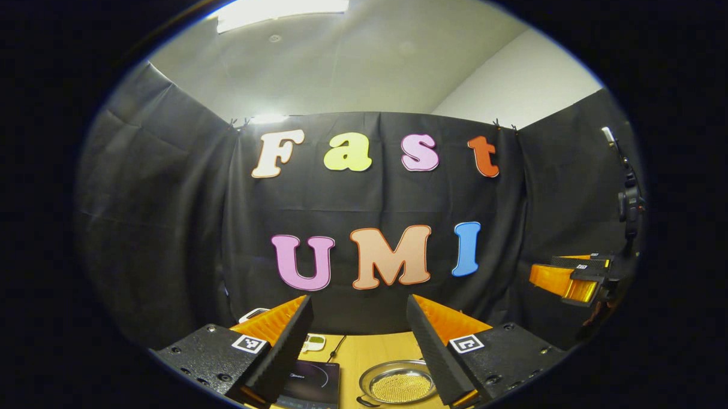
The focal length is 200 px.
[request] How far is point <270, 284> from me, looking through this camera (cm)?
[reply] Looks like 78.6 cm.
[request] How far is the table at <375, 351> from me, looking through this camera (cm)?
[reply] Looks like 60.5 cm.
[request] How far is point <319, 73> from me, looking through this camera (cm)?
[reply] Looks like 151.7 cm.
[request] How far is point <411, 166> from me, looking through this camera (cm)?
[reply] Looks like 85.6 cm.
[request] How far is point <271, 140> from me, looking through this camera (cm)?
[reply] Looks like 92.8 cm.
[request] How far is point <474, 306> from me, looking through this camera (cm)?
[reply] Looks like 74.0 cm.
